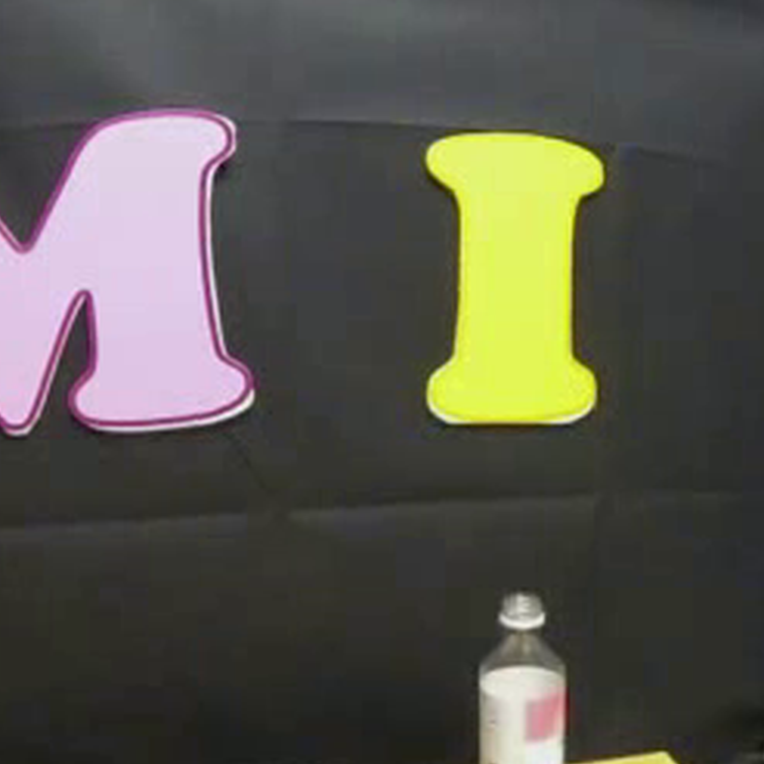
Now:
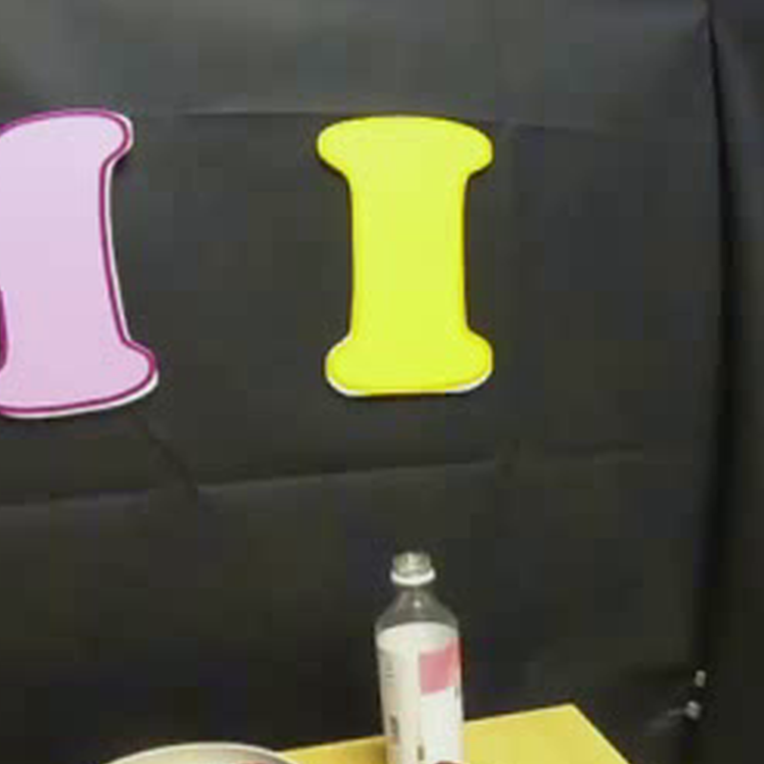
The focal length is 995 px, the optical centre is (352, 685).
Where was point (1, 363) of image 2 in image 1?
[89, 373]
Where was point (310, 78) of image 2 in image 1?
[416, 89]
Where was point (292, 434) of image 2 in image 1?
[389, 460]
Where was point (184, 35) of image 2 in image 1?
[286, 37]
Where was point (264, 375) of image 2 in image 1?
[362, 397]
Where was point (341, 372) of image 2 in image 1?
[442, 398]
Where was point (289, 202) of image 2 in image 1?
[393, 217]
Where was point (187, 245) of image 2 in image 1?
[287, 258]
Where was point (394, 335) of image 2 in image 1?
[497, 361]
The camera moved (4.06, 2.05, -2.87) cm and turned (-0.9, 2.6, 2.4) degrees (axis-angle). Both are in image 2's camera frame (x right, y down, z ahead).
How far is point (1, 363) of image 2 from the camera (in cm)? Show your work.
Match in image 1: (89, 373)
Lens distortion: too large to triangulate
Depth ≈ 77.6 cm
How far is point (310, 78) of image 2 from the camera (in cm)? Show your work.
Match in image 1: (416, 89)
Lens distortion: too large to triangulate
Depth ≈ 75.7 cm
